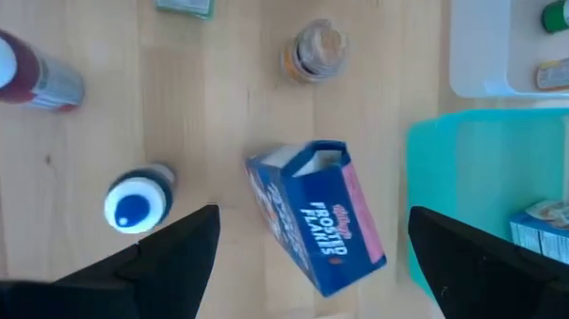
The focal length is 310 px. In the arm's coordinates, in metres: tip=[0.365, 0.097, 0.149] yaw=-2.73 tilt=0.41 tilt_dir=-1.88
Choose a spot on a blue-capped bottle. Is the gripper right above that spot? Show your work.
Blue-capped bottle: at (138, 202)
Spot straight below the gripper: (284, 199)
Gap right in the picture ≈ -0.070 m
Gap up in the picture ≈ -0.001 m
Picture right, in the arm's axes = (cos(yaw), sin(yaw)) = (cos(-2.73), sin(-2.73)) = (-0.916, -0.400)
Picture up, in the arm's axes = (-sin(yaw), cos(yaw)) = (0.400, -0.916)
Move = gap right * picture right + gap up * picture up = -0.070 * (-0.916, -0.400) + (-0.001) * (0.400, -0.916) = (0.064, 0.029) m
Goal = tip + move = (0.365, 0.097) + (0.064, 0.029) = (0.429, 0.126) m
Distance to move = sqrt(0.064^2 + 0.029^2) = 0.070 m
Lined up (within 0.02 m)? 0.070 >= 0.02, so no
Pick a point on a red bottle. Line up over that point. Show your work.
Red bottle: at (36, 81)
Spot straight below the gripper: (284, 199)
Gap right in the picture ≈ -0.122 m
Gap up in the picture ≈ 0.060 m
Picture right, in the arm's axes = (cos(yaw), sin(yaw)) = (cos(-2.73), sin(-2.73)) = (-0.916, -0.400)
Picture up, in the arm's axes = (-sin(yaw), cos(yaw)) = (0.400, -0.916)
Move = gap right * picture right + gap up * picture up = -0.122 * (-0.916, -0.400) + 0.060 * (0.400, -0.916) = (0.136, -0.006) m
Goal = tip + move = (0.365, 0.097) + (0.136, -0.006) = (0.501, 0.091) m
Distance to move = sqrt(0.136^2 + (-0.006)^2) = 0.136 m
Lined up before moving (within 0.02 m)? 0.136 >= 0.02, so no
